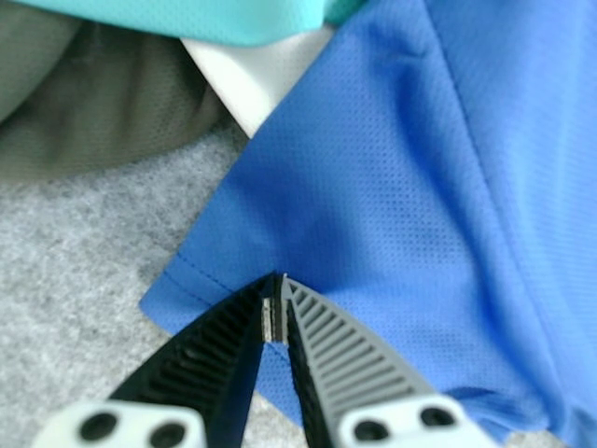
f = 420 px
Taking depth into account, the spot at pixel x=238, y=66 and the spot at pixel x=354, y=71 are 3.0 centimetres apart.
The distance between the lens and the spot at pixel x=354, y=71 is 11.0 centimetres.
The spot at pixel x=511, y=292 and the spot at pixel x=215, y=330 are 8.6 centimetres apart.
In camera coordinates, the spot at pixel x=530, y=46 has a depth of 10.7 centimetres.
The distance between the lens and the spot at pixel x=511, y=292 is 12.5 centimetres.
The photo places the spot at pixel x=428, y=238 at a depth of 12.3 centimetres.
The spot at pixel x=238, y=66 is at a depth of 11.2 centimetres.
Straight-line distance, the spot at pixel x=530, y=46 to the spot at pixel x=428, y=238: 5.5 centimetres.
